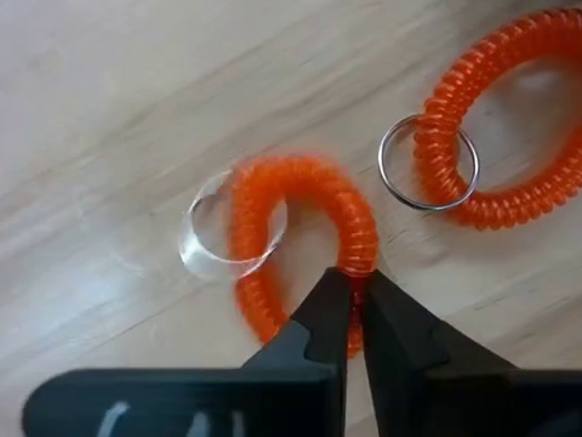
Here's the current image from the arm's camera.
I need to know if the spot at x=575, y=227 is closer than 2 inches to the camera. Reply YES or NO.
NO
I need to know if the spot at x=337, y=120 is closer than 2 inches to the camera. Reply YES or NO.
NO
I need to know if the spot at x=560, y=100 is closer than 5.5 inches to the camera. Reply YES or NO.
YES
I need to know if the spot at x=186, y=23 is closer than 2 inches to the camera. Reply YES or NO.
NO
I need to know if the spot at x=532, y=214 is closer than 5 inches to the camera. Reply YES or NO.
YES
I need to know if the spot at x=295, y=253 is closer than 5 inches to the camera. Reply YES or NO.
YES
